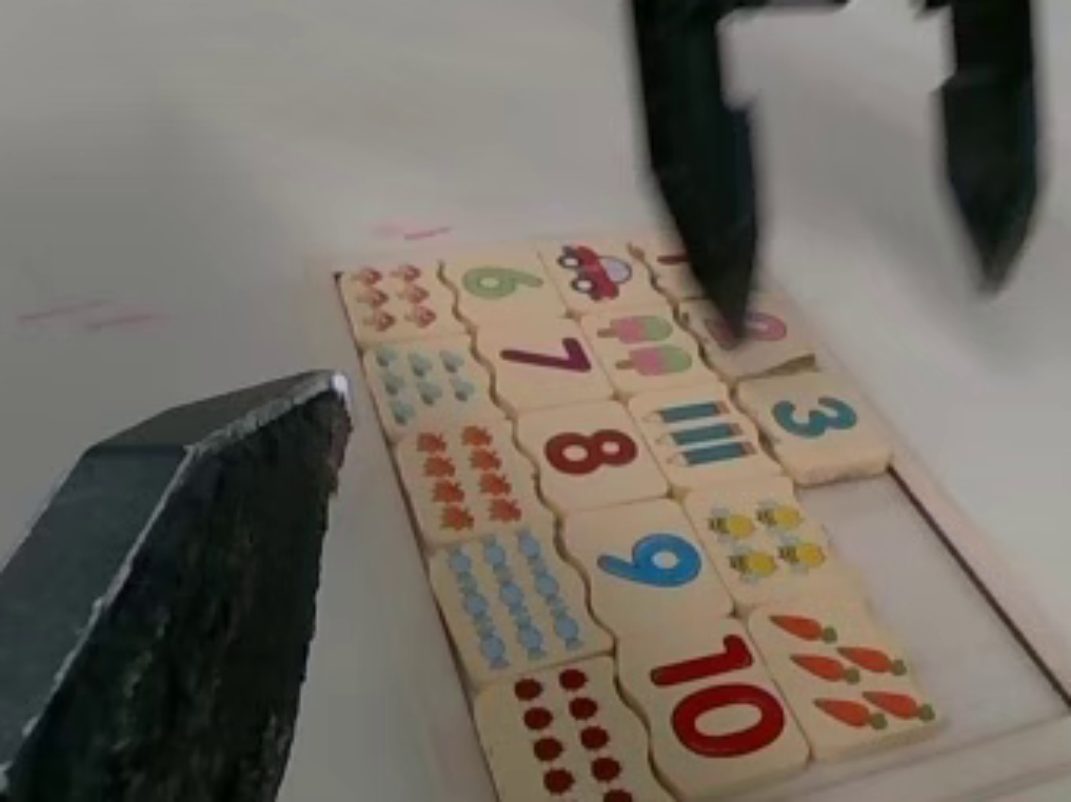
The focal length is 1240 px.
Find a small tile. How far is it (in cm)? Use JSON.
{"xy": [563, 734], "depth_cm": 21.9}
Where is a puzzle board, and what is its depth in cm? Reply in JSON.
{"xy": [617, 528], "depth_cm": 26.3}
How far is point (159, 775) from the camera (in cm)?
6.6
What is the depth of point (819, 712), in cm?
22.9
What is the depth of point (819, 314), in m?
0.350
